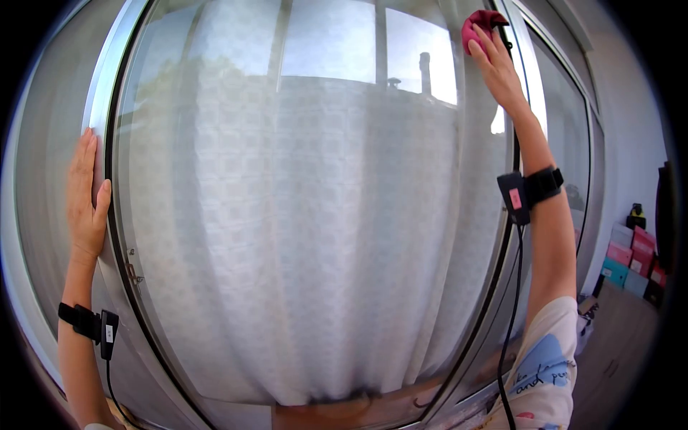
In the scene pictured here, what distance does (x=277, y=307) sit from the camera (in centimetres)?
47.3

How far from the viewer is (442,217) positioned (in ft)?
1.302

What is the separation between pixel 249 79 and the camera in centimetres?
31.5

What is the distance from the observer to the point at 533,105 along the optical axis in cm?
23.2

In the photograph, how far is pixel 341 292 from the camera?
0.441 meters

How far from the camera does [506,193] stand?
21.8 centimetres

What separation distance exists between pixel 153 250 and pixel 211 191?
0.210m

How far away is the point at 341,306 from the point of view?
0.459 meters

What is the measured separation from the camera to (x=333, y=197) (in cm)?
38.1

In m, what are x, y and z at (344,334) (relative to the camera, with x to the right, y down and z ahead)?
(0.018, 0.296, 0.506)

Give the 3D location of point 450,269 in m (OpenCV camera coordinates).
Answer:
(0.334, 0.153, 0.580)

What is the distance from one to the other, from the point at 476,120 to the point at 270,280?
0.624 m

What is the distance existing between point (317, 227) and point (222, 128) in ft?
0.812

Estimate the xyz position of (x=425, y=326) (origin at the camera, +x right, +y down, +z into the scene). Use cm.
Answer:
(26.6, 33.0, 56.8)

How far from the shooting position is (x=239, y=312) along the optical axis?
38.2cm
